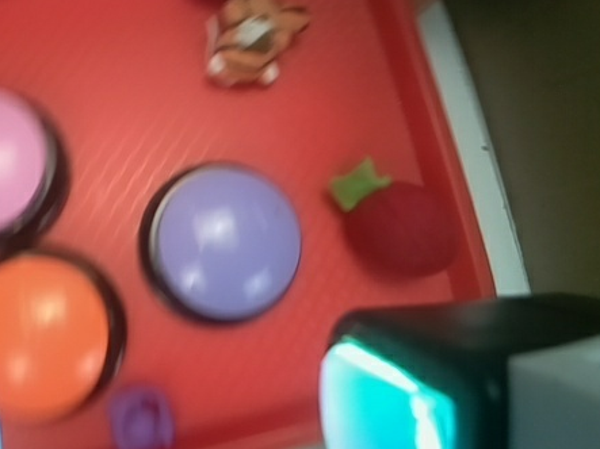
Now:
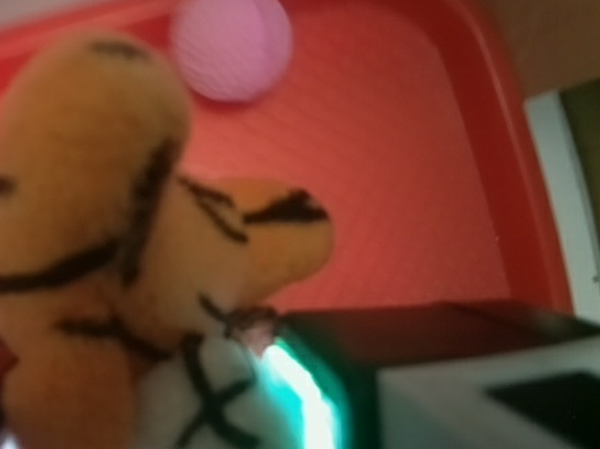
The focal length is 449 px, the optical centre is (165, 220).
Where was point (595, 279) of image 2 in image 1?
[484, 148]
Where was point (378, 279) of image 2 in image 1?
[317, 124]
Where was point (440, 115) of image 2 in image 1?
[363, 26]
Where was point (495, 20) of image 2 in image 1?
out of view
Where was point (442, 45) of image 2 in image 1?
out of view
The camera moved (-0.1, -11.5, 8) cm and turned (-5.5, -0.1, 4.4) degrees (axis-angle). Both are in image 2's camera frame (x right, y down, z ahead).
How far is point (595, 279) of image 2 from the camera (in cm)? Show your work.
In image 1: (484, 148)
Lens distortion: too large to triangulate
Depth by eye ≈ 19.3 cm
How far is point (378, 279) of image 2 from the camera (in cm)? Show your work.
In image 1: (317, 124)
Lens distortion: small
Without the rotation = (317, 124) rotated by (5.5, 0.1, -4.4) degrees = (312, 66)
Parallax in y = 66 - 279 = -213 px
Pixels from centre = 66 - 220 = -154 px
Depth = (focal length · move down - pixels from centre · move ahead) / parallax = (449 · (-11.5) - (-154) · 8) / (-213) = (-5163.5 - (-1232)) / (-213) = -3931.5 / (-213) = 18.5 cm
